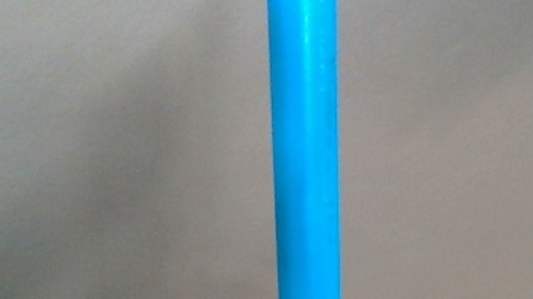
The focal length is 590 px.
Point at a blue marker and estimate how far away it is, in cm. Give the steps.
Location: (305, 162)
Edge pixels: (274, 166), (340, 165)
Apparent size = sqrt((340 - 274)**2 + (166 - 165)**2) = 66 px
Real size ~ 1.5 cm
Distance from the camera = focal length * real size / apparent size = 590 * 1.5 / 66 = 13.4 cm
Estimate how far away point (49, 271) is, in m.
0.299
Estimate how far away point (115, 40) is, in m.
0.264
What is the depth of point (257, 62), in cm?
28.7
